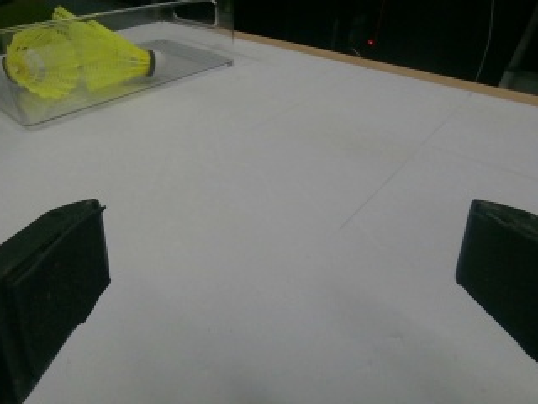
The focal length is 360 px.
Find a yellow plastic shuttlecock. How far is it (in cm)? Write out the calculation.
Position in the image: (41, 58)
Opposite edges: (29, 88), (60, 34)
Size in the image = √((60 - 29)² + (88 - 34)²) = 62 px
Actual size ≈ 4.9 cm
Distance from the camera = focal length × actual size / size in the image = 360 × 4.9 / 62 = 28.5 cm
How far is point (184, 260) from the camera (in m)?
0.191
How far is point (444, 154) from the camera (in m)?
0.281
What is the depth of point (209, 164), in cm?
26.4
